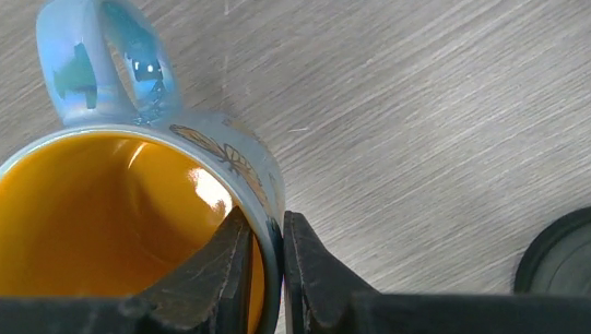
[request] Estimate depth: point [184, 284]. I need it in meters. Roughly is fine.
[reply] 0.08
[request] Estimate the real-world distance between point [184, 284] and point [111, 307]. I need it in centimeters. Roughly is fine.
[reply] 5
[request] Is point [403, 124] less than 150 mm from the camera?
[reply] No.
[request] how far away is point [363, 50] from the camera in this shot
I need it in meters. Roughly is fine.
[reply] 0.29
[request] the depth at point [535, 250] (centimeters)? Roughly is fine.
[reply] 30
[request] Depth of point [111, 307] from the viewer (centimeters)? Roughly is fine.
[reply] 3
